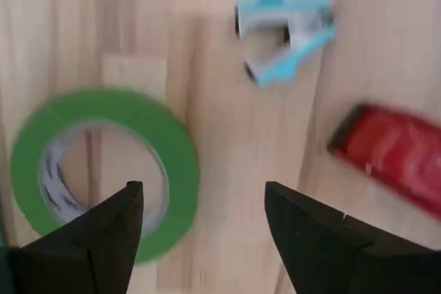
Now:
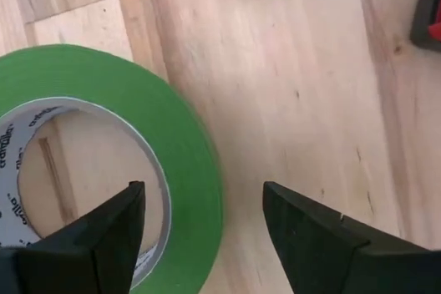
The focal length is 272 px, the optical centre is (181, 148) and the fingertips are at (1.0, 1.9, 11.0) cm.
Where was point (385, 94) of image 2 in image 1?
[304, 173]
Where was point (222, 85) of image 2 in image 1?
[216, 131]
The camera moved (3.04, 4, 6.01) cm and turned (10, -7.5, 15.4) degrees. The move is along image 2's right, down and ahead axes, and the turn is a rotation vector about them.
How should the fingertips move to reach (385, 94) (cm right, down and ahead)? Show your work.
Match in image 1: (304, 173)
Lens distortion: small
Without the rotation = (304, 173) rotated by (-10, 7.5, -15.4) degrees = (362, 183)
Shift in y = 183 - 94 = 89 px
Pixels from centre = 183 - 148 = 35 px
Depth = (focal length * move down - pixels from centre * move ahead) / shift = (272 * 4 - 35 * 6.01) / 89 = (1088 - 210.35) / 89 = 877.65 / 89 = 9.9 cm
Right of the camera = (x - centre x) * depth / focal length = (385 - 181) * 9.9 / 272 = 7.4 cm
Down from the camera = (y - centre y) * depth / focal length = (94 - 148) * 9.9 / 272 = -2.0 cm
From the fingertips = (right, down, depth) - fingertips = (7.4, -2.0, 9.9) - (1.0, 1.9, 11.0) = (6.4, -3.9, -1.1) cm
Between the fingers? no
